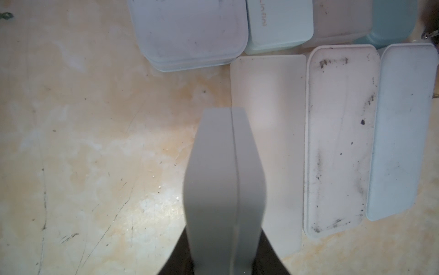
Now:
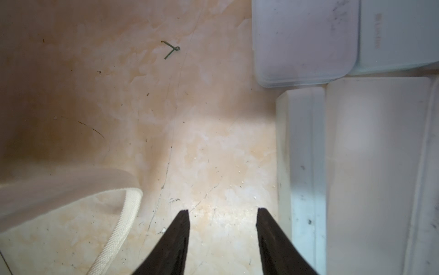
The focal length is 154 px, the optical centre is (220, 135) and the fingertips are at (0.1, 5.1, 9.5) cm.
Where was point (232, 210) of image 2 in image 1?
[154, 221]
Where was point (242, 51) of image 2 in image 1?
[125, 24]
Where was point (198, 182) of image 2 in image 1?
[100, 204]
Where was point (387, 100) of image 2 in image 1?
[278, 77]
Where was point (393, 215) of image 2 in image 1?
[293, 177]
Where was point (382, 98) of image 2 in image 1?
[274, 75]
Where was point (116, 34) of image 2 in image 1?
out of view
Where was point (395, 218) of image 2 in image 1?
[294, 179]
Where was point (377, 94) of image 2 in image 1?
[271, 72]
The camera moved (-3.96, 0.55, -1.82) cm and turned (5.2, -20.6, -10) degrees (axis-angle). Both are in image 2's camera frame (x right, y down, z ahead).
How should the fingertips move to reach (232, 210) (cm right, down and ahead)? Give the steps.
Match in image 1: (154, 221)
Lens distortion: small
Without the rotation = (154, 221) rotated by (-5.2, 20.6, 10) degrees = (197, 223)
Disparity in x = 197 - 232 = -35 px
Pixels from centre = 197 - 220 = -23 px
Depth = (focal length * move right - pixels from centre * move ahead) / disparity = (154 * (-3.96) - (-23) * (-1.82)) / (-35) = (-609.84 - 41.86) / (-35) = -651.7 / (-35) = 18.6 cm
Right of the camera ≈ 1.4 cm
Down from the camera ≈ 8.5 cm
From the fingertips = (right, down, depth) - fingertips = (1.4, 8.5, 18.6) - (0.1, 5.1, 9.5) = (1.3, 3.4, 9.1) cm
Between the fingers? no
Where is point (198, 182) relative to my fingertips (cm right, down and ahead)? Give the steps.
Match in image 1: (100, 204)
Lens distortion: small
Without the rotation = (100, 204) rotated by (-5.2, 20.6, 10) degrees = (160, 192)
Disparity in x = 160 - 198 = -38 px
Pixels from centre = 160 - 220 = -60 px
Depth = (focal length * move right - pixels from centre * move ahead) / disparity = (154 * (-3.96) - (-60) * (-1.82)) / (-38) = (-609.84 - 109.2) / (-38) = -719.04 / (-38) = 18.9 cm
Right of the camera ≈ -2.8 cm
Down from the camera ≈ 5.5 cm
From the fingertips = (right, down, depth) - fingertips = (-2.8, 5.5, 18.9) - (0.1, 5.1, 9.5) = (-2.9, 0.4, 9.4) cm
Between the fingers? no
